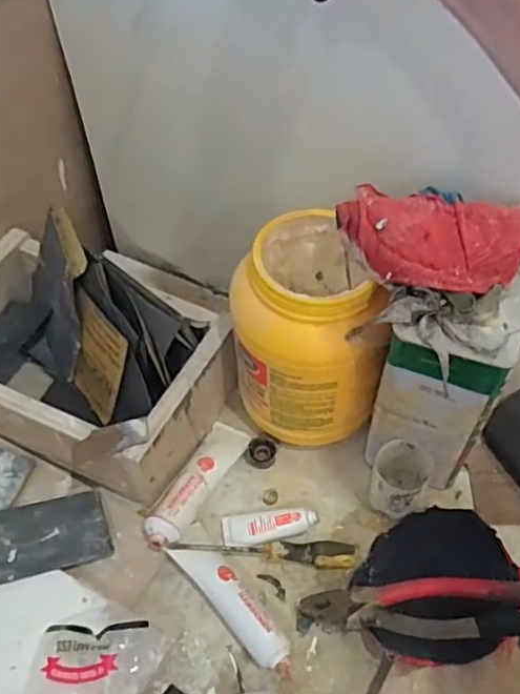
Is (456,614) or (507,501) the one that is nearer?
(456,614)

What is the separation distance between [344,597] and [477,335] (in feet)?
0.888

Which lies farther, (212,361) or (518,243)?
(212,361)

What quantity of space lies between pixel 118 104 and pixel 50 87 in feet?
0.262

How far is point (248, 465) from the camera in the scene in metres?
0.705

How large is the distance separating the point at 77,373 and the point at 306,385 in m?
0.270

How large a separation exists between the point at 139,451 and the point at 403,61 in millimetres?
406

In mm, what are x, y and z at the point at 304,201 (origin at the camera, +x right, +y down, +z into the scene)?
(51, -156, 727)

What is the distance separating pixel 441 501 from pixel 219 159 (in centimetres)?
44.0

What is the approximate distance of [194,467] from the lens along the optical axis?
2.192 feet

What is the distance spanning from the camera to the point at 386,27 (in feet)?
1.779

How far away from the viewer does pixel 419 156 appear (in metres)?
0.627

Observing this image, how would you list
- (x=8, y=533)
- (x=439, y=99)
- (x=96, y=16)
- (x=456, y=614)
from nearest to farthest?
(x=456, y=614) < (x=439, y=99) < (x=8, y=533) < (x=96, y=16)

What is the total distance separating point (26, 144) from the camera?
2.559 feet

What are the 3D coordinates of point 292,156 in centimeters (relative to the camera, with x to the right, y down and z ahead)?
(3.6, -19.1, 68.8)

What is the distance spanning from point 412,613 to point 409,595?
2.1 centimetres

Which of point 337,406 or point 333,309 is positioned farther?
point 337,406

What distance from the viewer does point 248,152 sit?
0.702 metres

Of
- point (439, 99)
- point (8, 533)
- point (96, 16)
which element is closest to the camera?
point (439, 99)

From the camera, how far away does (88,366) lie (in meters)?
0.713

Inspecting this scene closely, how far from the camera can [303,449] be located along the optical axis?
71.0 cm

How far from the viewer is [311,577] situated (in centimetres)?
62.3

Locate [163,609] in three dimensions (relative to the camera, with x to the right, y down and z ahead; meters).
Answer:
(-0.094, 0.254, 0.599)
